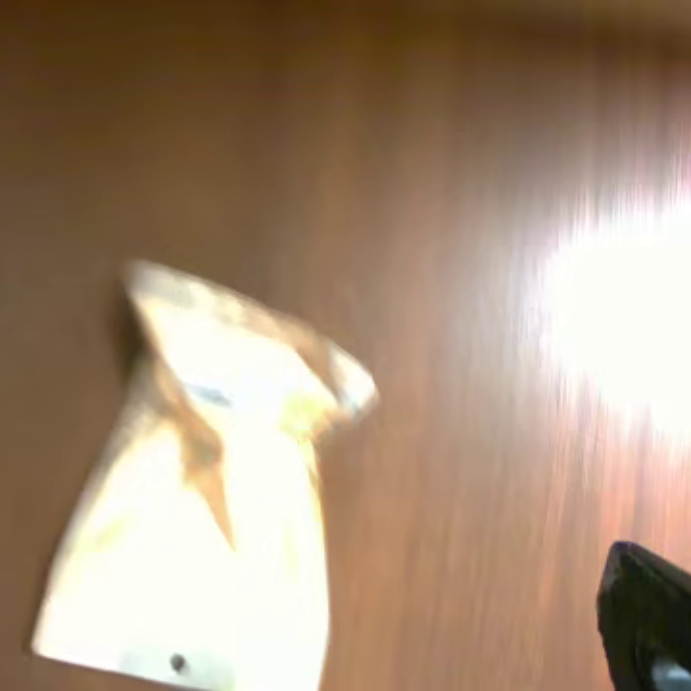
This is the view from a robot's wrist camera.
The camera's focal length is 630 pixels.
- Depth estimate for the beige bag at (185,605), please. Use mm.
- 343 mm
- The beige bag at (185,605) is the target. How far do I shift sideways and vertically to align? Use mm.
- 60 mm left and 203 mm down
